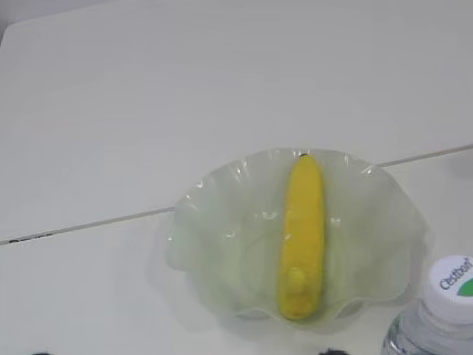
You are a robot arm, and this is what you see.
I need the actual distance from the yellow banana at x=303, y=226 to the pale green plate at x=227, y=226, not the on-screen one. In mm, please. 83 millimeters
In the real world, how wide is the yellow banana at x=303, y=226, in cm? 3.5 centimeters
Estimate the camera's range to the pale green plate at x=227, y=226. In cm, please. 54.0 centimeters
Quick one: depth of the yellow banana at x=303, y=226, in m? 0.485 meters
